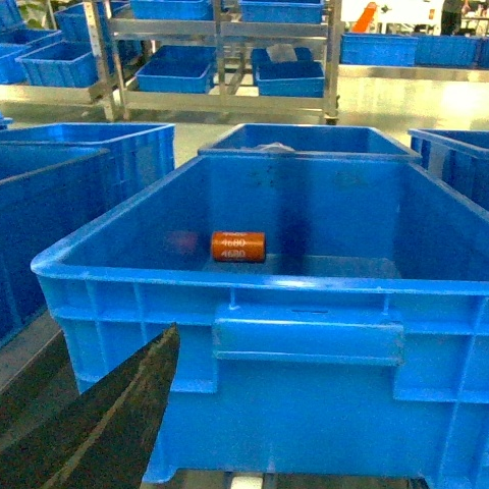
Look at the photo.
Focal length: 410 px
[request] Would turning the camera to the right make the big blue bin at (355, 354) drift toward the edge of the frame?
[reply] no
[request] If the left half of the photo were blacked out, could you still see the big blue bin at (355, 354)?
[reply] yes
